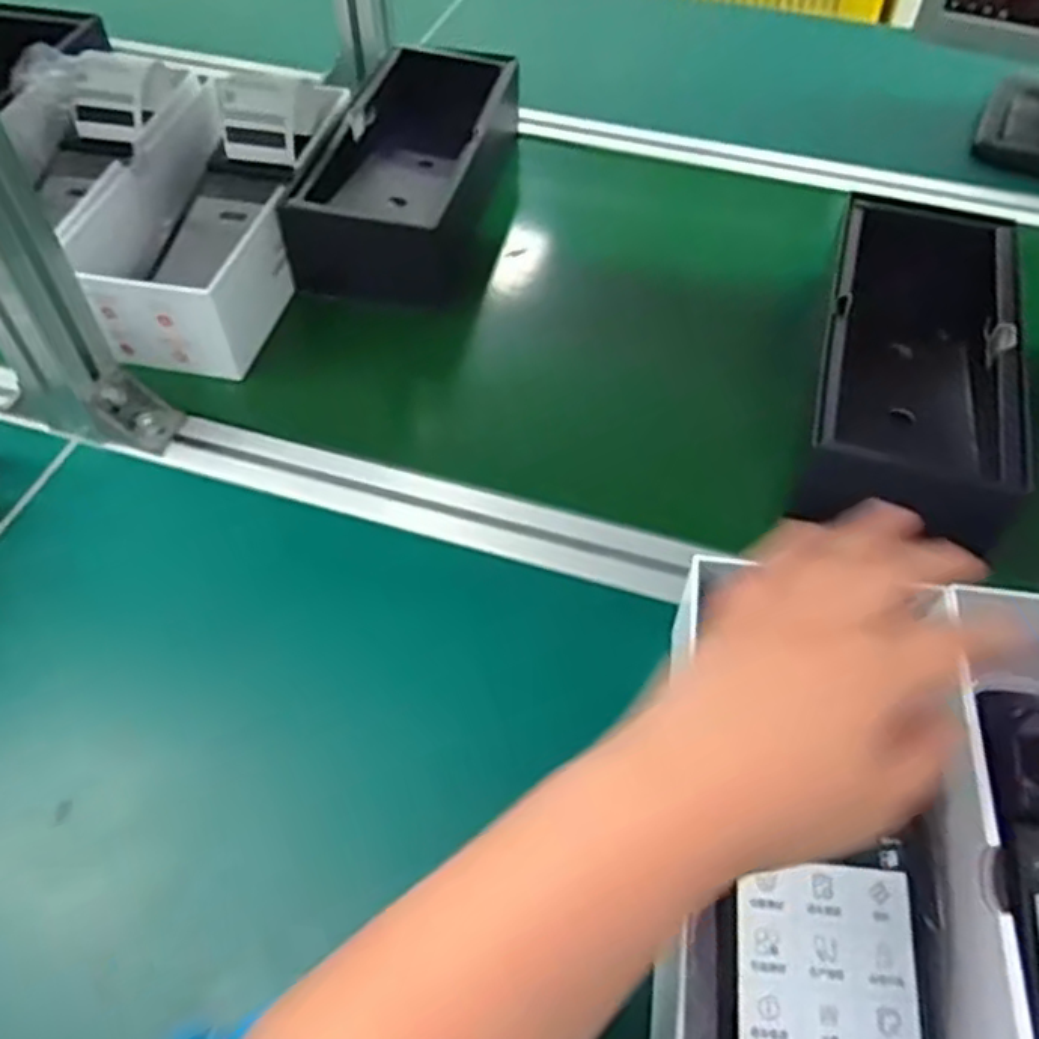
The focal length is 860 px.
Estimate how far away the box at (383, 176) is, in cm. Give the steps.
Edges: (398, 48), (398, 304)
Actual span ~ 20.3 cm
Span in pixels = 304 - 48 = 256 px
Depth = focal length * actual span / span in pixels = 860 * 20.3 / 256 = 68.2 cm
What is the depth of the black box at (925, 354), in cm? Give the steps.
Edges: (994, 221), (930, 535)
Actual span ~ 20.3 cm
Span in pixels = sqrt((994 - 930)**2 + (535 - 221)**2) = 320 px
Depth = focal length * actual span / span in pixels = 860 * 20.3 / 320 = 54.6 cm
